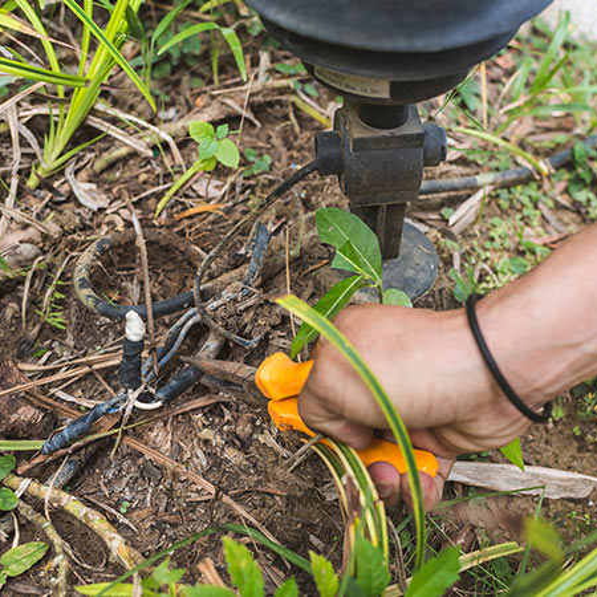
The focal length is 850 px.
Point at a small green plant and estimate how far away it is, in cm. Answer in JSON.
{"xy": [348, 260], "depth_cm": 42.6}
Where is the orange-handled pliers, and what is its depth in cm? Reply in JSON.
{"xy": [283, 403], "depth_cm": 41.2}
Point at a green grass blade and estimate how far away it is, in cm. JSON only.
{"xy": [380, 398], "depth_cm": 34.6}
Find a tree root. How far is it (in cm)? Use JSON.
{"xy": [82, 516], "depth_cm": 42.5}
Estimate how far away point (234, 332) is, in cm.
49.3
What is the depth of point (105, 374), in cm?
48.5
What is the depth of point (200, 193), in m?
0.57
